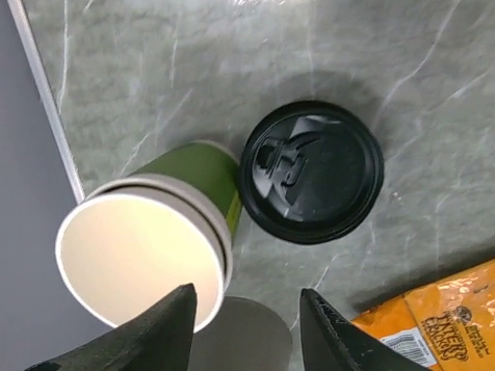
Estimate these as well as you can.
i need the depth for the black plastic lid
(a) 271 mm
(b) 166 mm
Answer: a
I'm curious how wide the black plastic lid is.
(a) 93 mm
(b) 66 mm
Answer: a
